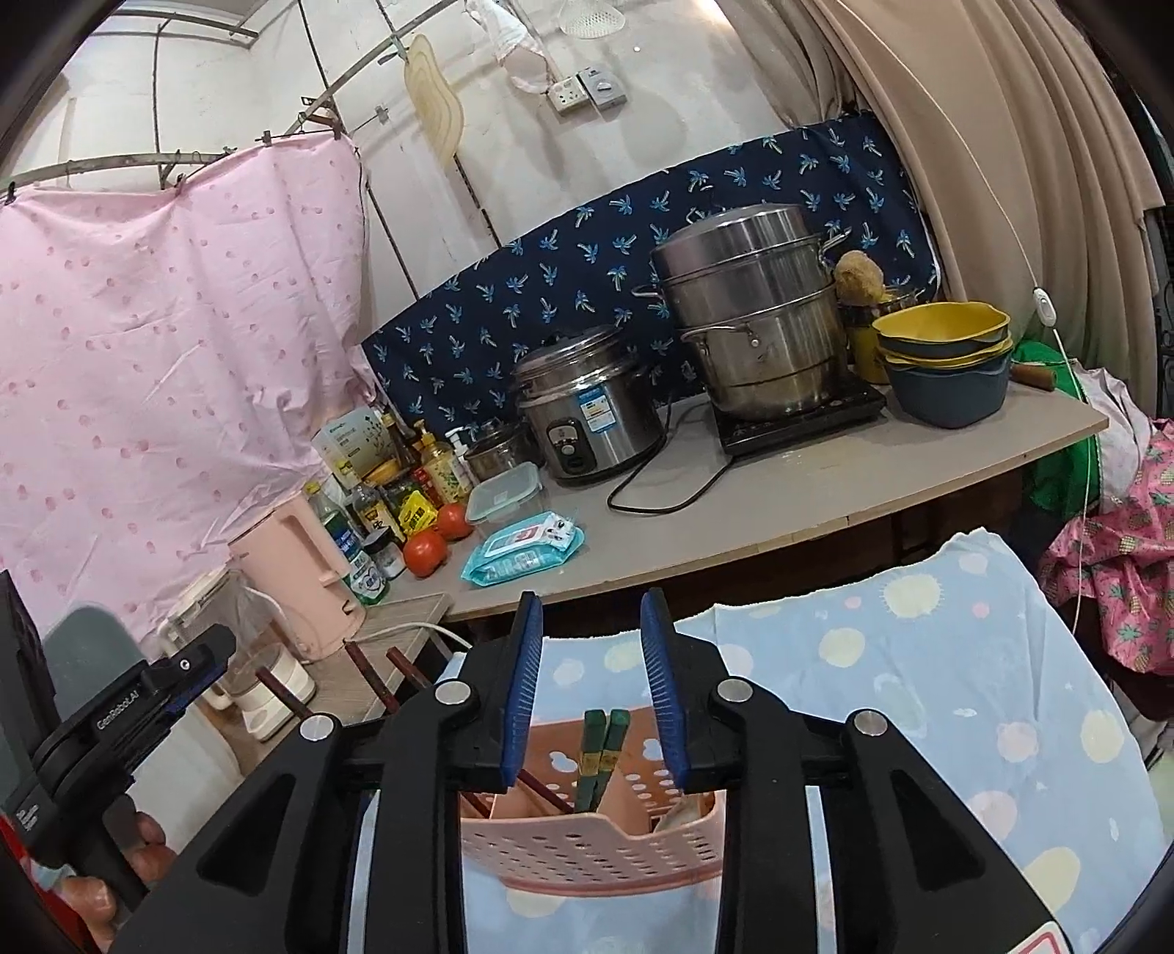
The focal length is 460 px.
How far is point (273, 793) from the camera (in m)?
0.047
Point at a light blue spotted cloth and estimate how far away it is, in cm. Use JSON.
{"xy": [955, 643], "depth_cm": 27.8}
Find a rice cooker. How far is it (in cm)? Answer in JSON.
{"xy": [585, 392], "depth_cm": 77.5}
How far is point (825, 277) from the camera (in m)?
0.568
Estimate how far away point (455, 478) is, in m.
1.026
